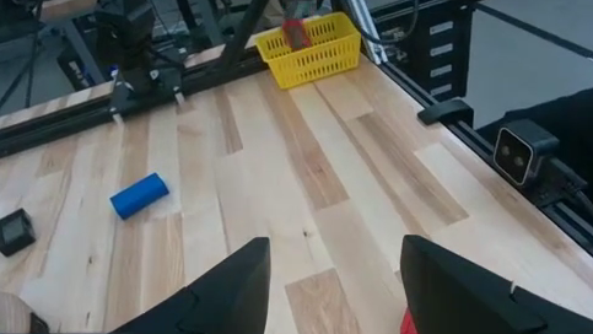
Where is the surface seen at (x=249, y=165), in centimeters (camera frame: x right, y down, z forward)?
(-5.7, -0.2, 49.4)

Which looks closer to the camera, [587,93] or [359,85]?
[359,85]

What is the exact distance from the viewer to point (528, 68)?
2.151m

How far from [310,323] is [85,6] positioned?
198.0 centimetres

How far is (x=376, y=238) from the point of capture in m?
0.360

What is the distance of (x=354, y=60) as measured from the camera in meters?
0.624

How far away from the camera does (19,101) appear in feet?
10.507

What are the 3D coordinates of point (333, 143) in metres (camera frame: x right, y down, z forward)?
(0.045, -0.029, 0.489)

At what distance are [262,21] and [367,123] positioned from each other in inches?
13.83

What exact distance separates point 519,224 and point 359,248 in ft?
0.460

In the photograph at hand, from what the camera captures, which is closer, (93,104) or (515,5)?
(93,104)

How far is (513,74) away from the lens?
2.130 m

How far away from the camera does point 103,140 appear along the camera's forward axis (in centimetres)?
63.5

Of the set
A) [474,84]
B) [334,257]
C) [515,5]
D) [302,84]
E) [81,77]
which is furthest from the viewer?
[515,5]

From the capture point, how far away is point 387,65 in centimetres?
61.8

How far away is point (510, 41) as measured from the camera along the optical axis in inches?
95.89

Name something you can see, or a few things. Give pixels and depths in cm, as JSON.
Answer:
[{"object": "small black square", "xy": [15, 232], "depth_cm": 46.7}, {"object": "blue block", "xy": [139, 195], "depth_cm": 46.9}]

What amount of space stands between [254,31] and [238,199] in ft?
1.211
